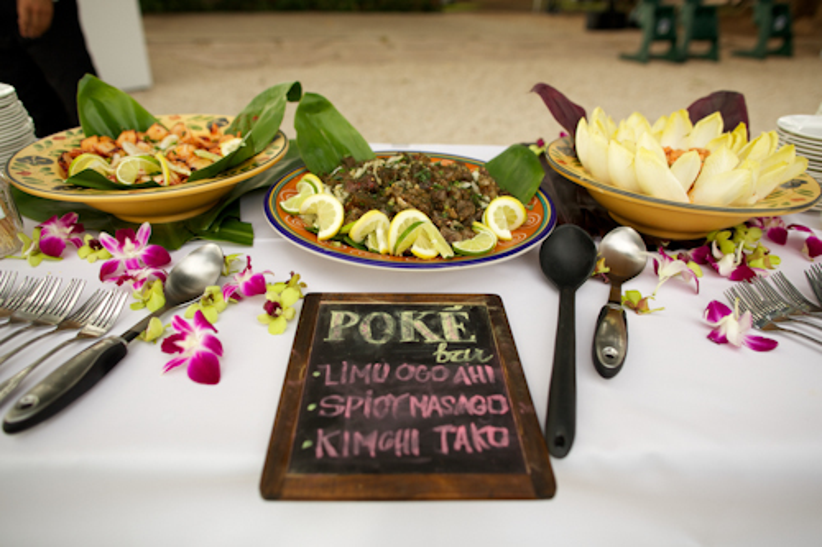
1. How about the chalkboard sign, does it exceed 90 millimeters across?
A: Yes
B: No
A: Yes
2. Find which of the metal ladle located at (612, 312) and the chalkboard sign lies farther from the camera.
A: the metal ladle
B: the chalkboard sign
A: the metal ladle
